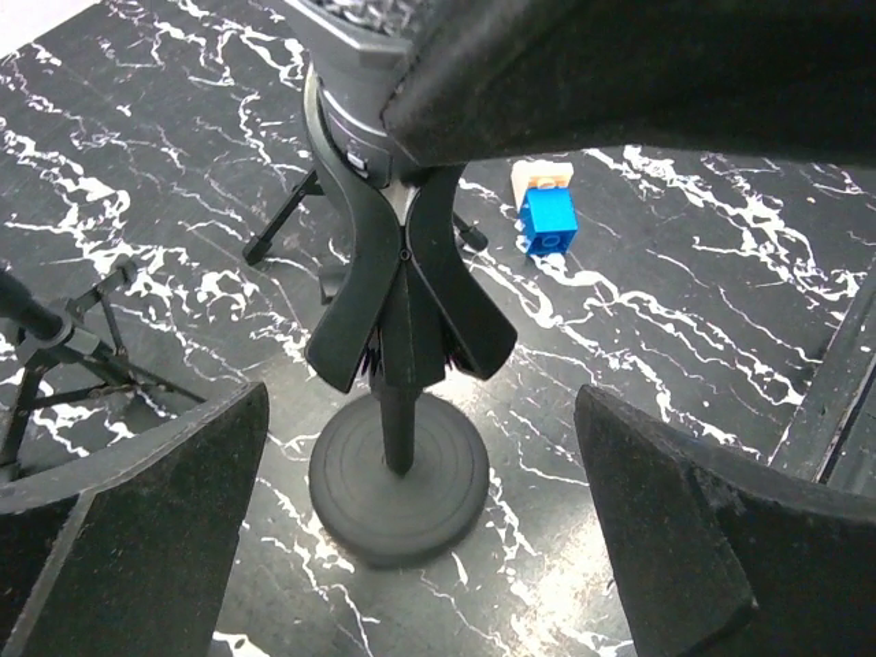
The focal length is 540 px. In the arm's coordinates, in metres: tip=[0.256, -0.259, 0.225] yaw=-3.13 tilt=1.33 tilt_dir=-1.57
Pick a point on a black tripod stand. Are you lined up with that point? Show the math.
Black tripod stand: at (49, 336)
Where the gripper would land, going straight down: (421, 398)
Error right in the picture ≈ -0.183 m
Error up in the picture ≈ 0.066 m
Picture right, in the arm's axes = (cos(yaw), sin(yaw)) = (cos(-3.13), sin(-3.13)) = (-1.000, -0.012)
Picture up, in the arm's axes = (-sin(yaw), cos(yaw)) = (0.012, -1.000)
Move = error right × picture right + error up × picture up = -0.183 × (-1.000, -0.012) + 0.066 × (0.012, -1.000) = (0.184, -0.064) m
New position = tip + move = (0.256, -0.259) + (0.184, -0.064) = (0.440, -0.323) m
Length of the move = √(0.184² + (-0.064)²) = 0.195 m
Lined up (within 0.02 m)? 0.195 ≥ 0.02, so no
